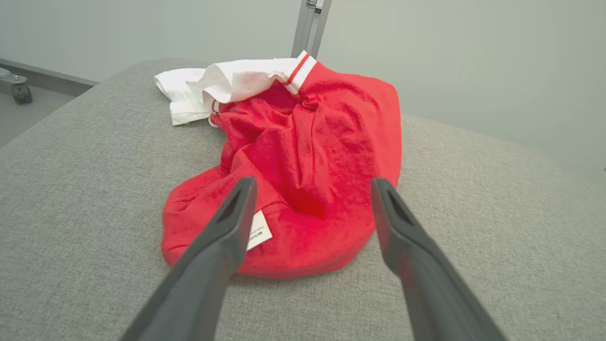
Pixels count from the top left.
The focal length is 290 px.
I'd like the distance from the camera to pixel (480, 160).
14.3 inches
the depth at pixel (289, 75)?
9.1 inches
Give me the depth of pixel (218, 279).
2.8 inches
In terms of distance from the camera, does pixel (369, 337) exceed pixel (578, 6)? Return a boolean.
false
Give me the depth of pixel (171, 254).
6.4 inches
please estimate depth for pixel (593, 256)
10.5 inches
